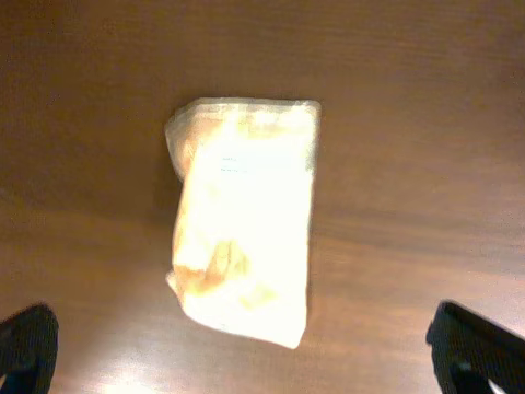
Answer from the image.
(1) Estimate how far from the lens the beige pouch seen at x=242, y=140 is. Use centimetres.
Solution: ~32.2 cm
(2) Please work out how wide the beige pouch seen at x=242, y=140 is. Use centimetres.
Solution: ~11.6 cm
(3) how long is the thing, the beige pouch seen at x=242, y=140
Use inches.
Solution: ~8.5 in
